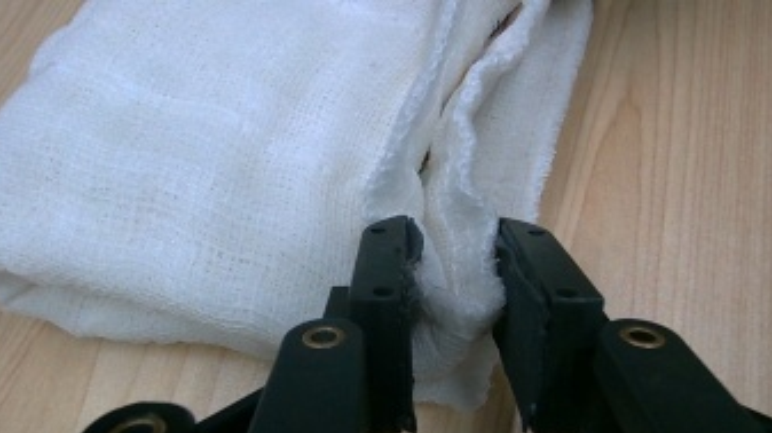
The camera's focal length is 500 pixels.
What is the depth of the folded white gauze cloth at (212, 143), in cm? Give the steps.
Actual size ~ 12.2 cm
Endpoints: (5, 103), (536, 207)
Apparent size = sqrt((536 - 5)**2 + (207 - 103)**2) = 541 px
Distance = focal length * actual size / apparent size = 500 * 12.2 / 541 = 11.3 cm
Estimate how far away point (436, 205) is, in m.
0.102
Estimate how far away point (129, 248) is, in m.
0.101
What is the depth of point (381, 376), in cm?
8.0
